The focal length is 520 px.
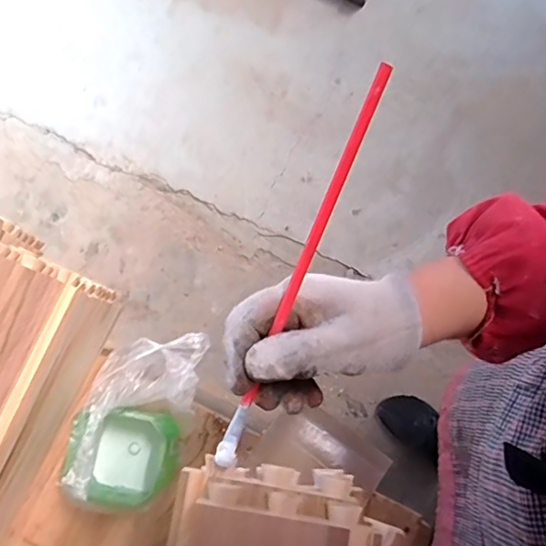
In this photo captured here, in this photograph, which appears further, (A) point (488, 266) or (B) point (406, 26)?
(B) point (406, 26)

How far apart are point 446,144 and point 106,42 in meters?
1.02

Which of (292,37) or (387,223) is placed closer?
(387,223)

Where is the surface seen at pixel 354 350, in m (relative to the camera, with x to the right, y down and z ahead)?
(0.047, 0.045, 0.301)

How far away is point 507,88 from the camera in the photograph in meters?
1.52

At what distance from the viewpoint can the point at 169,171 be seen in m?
1.42

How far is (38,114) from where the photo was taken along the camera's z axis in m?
1.46

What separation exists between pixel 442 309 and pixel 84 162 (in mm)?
1311

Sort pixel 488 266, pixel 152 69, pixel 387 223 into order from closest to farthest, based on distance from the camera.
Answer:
pixel 488 266, pixel 387 223, pixel 152 69

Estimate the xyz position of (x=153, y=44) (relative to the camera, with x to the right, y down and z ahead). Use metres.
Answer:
(-0.350, -0.669, 1.527)

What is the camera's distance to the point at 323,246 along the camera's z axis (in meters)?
1.38

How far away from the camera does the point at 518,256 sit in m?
0.32

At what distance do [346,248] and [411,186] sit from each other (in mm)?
239

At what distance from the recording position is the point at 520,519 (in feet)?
1.31

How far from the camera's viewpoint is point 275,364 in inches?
11.52

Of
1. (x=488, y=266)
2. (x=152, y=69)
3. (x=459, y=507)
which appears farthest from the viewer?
(x=152, y=69)

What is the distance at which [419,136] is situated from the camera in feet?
4.67

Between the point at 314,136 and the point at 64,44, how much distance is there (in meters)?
0.79

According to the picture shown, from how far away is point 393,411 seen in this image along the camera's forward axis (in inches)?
48.02

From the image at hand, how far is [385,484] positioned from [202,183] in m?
0.88

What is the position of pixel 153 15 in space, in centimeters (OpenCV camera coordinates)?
(-35.2, -76.0, 153.7)

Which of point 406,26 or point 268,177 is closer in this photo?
point 268,177

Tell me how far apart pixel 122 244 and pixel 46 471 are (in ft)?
2.95
